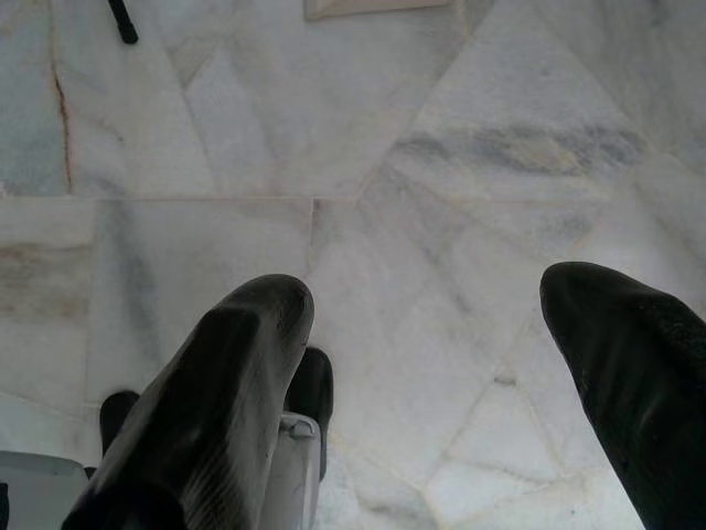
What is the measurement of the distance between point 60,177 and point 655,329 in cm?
82.4

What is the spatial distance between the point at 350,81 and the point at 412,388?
48.6 centimetres

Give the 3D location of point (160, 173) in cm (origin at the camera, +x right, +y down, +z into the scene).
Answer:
(-29.8, -14.1, 69.9)

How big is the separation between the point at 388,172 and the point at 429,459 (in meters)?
0.434

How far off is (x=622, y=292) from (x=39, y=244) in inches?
32.00

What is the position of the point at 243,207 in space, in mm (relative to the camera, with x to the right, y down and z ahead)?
(-165, -87, 691)

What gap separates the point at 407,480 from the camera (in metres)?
0.649

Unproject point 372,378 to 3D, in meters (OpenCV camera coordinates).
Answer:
(0.033, 0.170, 0.662)

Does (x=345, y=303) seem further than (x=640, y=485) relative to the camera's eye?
Yes

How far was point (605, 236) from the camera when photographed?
0.684 m

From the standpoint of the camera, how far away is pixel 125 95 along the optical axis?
0.712 meters

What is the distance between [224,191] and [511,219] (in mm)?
446

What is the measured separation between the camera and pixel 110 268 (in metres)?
0.686

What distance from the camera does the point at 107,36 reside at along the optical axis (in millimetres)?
721

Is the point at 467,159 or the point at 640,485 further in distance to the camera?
the point at 467,159

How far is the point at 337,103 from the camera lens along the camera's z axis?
2.308 ft

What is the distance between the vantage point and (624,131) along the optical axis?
69.9cm

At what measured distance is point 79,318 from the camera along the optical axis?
67.9cm

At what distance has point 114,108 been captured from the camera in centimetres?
71.0

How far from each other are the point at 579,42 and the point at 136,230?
30.22 inches

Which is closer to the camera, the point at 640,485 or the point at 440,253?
the point at 640,485
